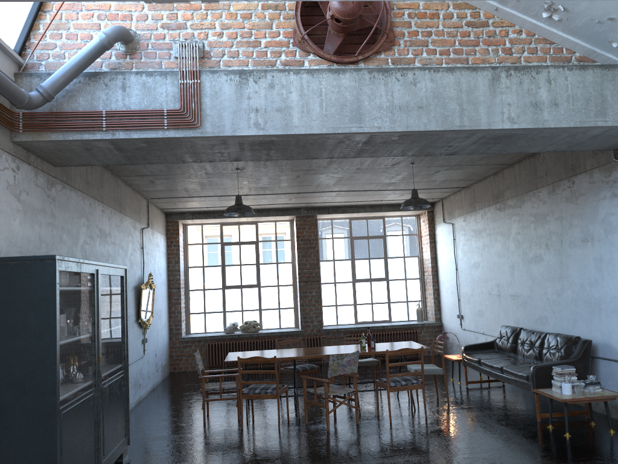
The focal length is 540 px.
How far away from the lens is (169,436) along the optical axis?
285 inches

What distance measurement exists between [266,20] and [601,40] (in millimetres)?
3419

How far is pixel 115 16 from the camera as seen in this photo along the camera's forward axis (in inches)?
211

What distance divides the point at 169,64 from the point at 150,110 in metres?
0.55

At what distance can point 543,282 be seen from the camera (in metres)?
8.63

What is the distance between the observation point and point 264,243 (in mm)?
14266

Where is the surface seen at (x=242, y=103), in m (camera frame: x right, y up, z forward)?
(-0.65, 1.27, 5.26)

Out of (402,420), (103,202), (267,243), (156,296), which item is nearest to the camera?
(402,420)

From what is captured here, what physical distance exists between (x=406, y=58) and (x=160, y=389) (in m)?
8.27

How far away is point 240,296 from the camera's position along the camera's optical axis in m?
14.1

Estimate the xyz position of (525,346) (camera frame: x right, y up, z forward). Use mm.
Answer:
(3435, -1816, 8498)

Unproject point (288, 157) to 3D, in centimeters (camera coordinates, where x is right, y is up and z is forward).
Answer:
(-24, 87, 622)

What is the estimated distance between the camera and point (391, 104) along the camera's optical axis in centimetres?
539

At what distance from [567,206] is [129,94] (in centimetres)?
624

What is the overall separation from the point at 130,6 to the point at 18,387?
3.71 meters

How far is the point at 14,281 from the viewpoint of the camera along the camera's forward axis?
4398mm

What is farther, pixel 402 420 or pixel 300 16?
pixel 402 420

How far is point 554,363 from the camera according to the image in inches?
280

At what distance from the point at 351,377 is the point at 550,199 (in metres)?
5.30

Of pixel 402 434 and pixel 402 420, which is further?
pixel 402 420

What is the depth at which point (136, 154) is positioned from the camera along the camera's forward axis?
5.76 metres

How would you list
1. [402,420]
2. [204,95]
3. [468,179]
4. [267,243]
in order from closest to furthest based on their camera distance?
[204,95] → [402,420] → [468,179] → [267,243]

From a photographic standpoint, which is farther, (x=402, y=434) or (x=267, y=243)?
(x=267, y=243)
